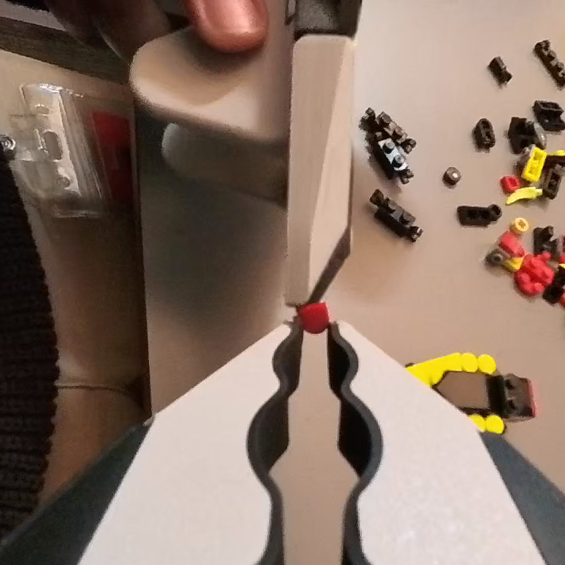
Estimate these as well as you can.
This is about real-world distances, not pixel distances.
Q: How far is the point at (475, 549) to the point at (557, 154)?
A: 273 millimetres
Q: How far is the point at (9, 561) to the point at (246, 525)?
A: 31 millimetres
Q: How far is the point at (126, 545) to the point at (480, 43)?
A: 327 millimetres
Q: which is deeper the point at (557, 154) or the point at (475, 549)
A: The point at (557, 154)
Q: Does the point at (246, 525) sit beyond the 32 millimetres mark from the camera?
A: Yes
Q: Between the point at (9, 561) and the point at (480, 43), which is at greater depth?
A: The point at (480, 43)
Q: Which has the larger depth value, the point at (381, 304) or the point at (126, 545)?
A: The point at (381, 304)
